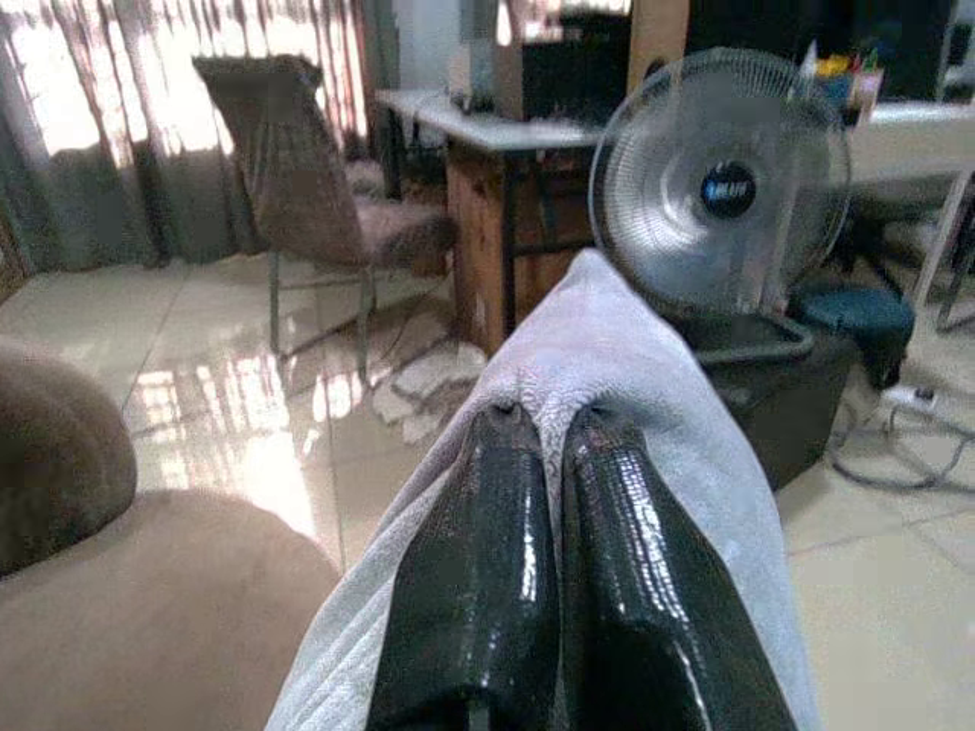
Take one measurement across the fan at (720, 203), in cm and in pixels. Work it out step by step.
Actual size ≈ 43.3 cm
Endpoints: (591, 170), (837, 234)
Apparent size = sqrt((837 - 591)^2 + (234 - 170)^2) = 254 px
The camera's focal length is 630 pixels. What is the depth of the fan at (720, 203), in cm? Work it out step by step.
Depth = focal length * actual size / apparent size = 630 * 43.3 / 254 = 107.4 cm
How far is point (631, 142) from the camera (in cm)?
104.5
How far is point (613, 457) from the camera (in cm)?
7.5
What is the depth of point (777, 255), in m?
1.087
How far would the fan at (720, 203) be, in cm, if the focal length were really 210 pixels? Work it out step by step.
Depth = focal length * actual size / apparent size = 210 * 43.3 / 254 = 35.8 cm
